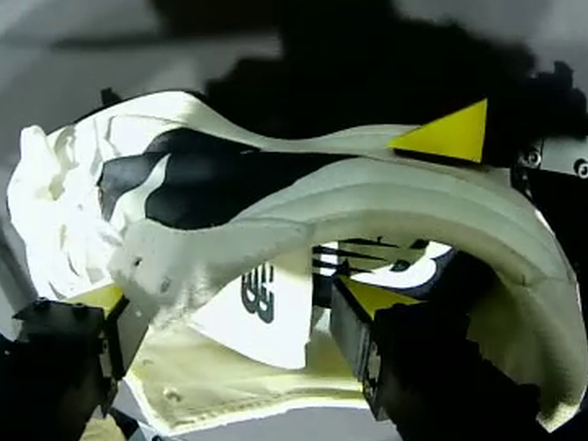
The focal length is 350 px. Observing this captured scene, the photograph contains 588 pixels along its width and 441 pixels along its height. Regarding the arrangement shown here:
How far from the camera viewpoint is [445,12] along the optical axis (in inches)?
4.77

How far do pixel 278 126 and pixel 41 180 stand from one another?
11.8 cm

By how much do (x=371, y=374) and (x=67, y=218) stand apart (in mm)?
137

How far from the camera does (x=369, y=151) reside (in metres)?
0.133

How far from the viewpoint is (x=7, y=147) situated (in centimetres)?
21.8

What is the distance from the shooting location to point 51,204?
134mm

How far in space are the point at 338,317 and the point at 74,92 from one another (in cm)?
20.3

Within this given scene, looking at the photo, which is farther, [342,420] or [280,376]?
[342,420]

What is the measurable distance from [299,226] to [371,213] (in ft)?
0.061

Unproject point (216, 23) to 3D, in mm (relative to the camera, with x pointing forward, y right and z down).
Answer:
(145, -36, -94)

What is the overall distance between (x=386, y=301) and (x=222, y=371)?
2.38 inches

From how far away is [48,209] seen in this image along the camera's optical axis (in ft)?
0.442

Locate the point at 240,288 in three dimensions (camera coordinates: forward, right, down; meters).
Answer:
(0.103, -0.016, 0.021)

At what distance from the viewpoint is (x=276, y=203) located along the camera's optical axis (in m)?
0.088

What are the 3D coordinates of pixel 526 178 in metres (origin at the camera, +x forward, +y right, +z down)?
(0.132, 0.108, -0.013)

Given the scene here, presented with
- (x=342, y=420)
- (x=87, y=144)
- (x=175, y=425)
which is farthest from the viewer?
(x=342, y=420)

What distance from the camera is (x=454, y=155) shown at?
105mm

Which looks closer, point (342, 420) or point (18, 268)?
point (342, 420)

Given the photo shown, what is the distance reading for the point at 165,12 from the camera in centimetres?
14.6

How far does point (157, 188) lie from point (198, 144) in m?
0.027

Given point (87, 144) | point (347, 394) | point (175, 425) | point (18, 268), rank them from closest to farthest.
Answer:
point (175, 425), point (347, 394), point (87, 144), point (18, 268)

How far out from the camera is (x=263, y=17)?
0.457 feet
